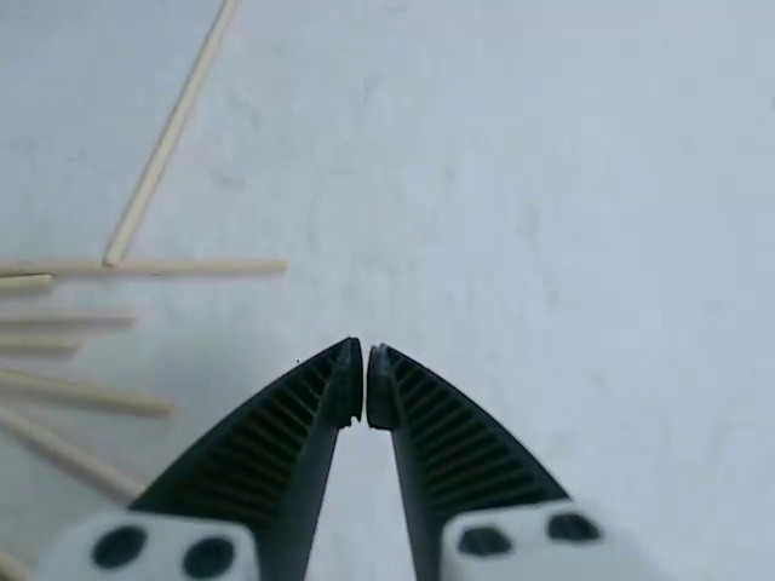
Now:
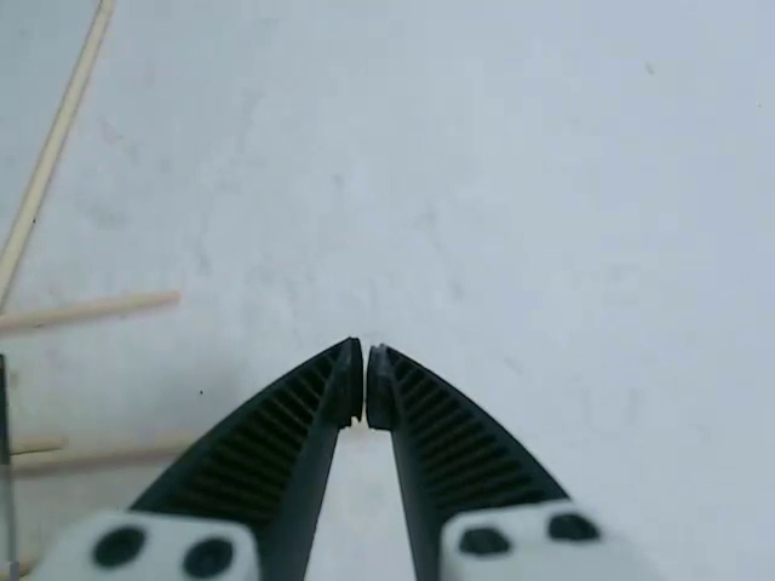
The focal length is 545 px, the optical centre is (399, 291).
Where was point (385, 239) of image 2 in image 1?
[484, 237]
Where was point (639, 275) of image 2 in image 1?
[737, 310]
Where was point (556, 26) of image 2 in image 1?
[684, 40]
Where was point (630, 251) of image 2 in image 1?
[730, 284]
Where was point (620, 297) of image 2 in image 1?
[713, 329]
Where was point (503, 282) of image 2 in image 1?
[596, 297]
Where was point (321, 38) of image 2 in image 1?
[445, 27]
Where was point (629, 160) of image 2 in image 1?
[742, 190]
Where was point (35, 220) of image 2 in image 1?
[162, 175]
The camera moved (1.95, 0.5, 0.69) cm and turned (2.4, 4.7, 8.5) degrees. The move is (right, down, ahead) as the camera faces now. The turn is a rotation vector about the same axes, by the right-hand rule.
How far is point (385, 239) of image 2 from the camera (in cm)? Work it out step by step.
Match in image 1: (484, 237)
Lens distortion: small
With the camera's turn undone = (484, 237) rotated by (-2.4, -4.7, -8.5) degrees = (432, 252)
Shift in x = 432 - 385 = 47 px
Pixels from centre = 432 - 399 = 33 px
Depth = (focal length × move right - pixels from centre × move ahead) / shift = (545 × 1.95 - 33 × 0.69) / 47 = (1062.75 - 22.77) / 47 = 1039.98 / 47 = 22.1 cm
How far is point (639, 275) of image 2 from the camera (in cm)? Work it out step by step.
Match in image 1: (737, 310)
Lens distortion: small
With the camera's turn undone = (737, 310) rotated by (-2.4, -4.7, -8.5) degrees = (679, 287)
Shift in x = 679 - 639 = 40 px
Pixels from centre = 679 - 399 = 280 px
Depth = (focal length × move right - pixels from centre × move ahead) / shift = (545 × 1.95 - 280 × 0.69) / 40 = (1062.75 - 193.2) / 40 = 869.55 / 40 = 21.7 cm
